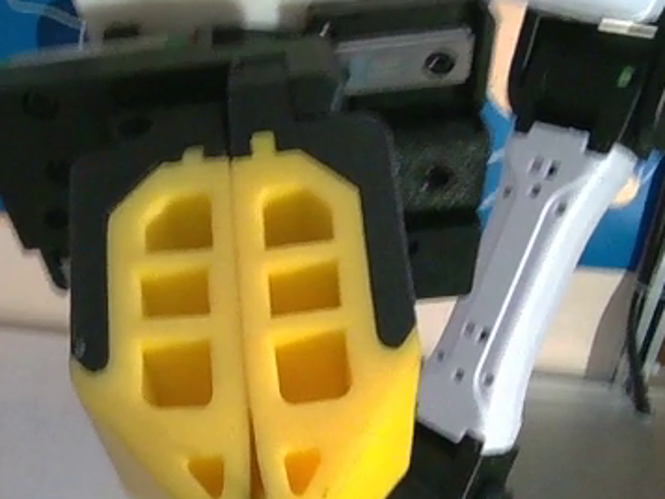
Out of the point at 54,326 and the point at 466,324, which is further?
the point at 54,326

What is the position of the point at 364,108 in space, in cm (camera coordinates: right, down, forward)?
(0.6, -2.8, 14.8)

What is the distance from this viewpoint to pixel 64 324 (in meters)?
0.81

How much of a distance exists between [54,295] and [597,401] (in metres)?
0.60

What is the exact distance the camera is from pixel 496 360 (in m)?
0.44

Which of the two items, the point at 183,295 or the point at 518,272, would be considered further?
the point at 518,272

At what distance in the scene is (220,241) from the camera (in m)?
0.11

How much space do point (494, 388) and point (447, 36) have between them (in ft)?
1.09

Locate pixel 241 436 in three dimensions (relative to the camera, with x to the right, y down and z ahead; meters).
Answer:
(-0.012, 0.025, 0.098)

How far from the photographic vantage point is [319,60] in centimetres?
12.8

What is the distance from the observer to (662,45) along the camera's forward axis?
15.96 inches

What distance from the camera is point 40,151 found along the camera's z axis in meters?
0.13

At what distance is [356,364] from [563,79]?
367 millimetres

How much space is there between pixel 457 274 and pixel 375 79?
49 mm

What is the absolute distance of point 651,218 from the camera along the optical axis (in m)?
0.76

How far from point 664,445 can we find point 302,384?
72.0cm

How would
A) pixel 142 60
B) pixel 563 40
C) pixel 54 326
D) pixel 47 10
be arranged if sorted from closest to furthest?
pixel 142 60 → pixel 563 40 → pixel 47 10 → pixel 54 326

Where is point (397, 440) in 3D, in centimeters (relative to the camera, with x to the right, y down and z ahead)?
(0.9, 2.8, 10.7)

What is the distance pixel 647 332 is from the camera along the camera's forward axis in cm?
78.0

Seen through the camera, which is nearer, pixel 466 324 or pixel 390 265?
pixel 390 265

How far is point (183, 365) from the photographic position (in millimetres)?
105

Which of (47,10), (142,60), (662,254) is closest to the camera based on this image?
(142,60)

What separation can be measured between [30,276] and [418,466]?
0.52 m
